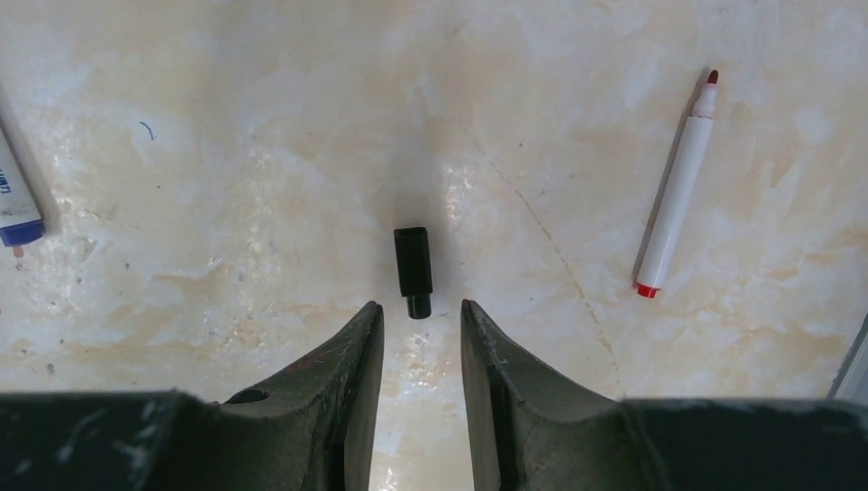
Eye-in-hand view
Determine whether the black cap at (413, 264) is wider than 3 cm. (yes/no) no
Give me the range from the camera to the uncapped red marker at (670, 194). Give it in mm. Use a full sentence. The depth of the uncapped red marker at (670, 194) is 170 mm.
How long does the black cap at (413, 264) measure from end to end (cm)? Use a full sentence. Measured along its longest side, the black cap at (413, 264) is about 3.4 cm.
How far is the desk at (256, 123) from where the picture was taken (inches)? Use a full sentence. The estimated depth of the desk at (256, 123) from the camera is 6.0 in.
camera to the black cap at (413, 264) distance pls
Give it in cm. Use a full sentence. The distance from the camera to the black cap at (413, 264) is 16.2 cm.
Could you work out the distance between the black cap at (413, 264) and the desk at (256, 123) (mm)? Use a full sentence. The desk at (256, 123) lies at a distance from the black cap at (413, 264) of about 73 mm.
